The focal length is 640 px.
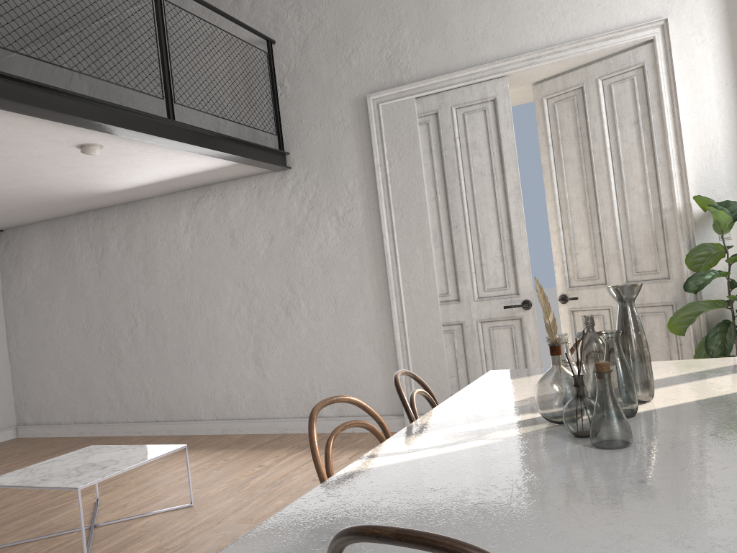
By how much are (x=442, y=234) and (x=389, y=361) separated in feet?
3.94

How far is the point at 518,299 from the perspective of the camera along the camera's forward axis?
16.8ft

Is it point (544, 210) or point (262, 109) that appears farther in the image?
point (544, 210)

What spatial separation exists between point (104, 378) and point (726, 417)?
655cm

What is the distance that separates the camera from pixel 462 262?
5289mm

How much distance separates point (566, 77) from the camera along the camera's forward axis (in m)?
5.16

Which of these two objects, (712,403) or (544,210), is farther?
(544,210)

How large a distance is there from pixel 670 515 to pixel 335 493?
0.71 meters

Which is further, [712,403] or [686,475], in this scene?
[712,403]

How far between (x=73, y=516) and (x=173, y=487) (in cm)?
67

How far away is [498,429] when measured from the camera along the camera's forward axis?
1.93m

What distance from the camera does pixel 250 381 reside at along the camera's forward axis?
6188 millimetres

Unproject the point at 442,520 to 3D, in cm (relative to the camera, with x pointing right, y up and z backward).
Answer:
(14, -46, -124)

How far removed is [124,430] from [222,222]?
100 inches

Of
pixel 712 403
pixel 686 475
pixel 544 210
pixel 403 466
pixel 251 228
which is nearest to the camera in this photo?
pixel 686 475

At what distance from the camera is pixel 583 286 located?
205 inches

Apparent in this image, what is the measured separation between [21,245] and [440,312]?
16.9ft

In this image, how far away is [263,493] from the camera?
419cm

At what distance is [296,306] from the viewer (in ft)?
19.5

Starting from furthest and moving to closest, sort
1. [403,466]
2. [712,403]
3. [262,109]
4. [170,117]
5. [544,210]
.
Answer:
[544,210]
[262,109]
[170,117]
[712,403]
[403,466]

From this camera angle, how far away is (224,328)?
20.6ft

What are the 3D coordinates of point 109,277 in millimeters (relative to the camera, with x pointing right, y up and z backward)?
(-2797, 48, -6899)

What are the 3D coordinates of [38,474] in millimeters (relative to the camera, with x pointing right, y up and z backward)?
(-1937, -1132, -3747)
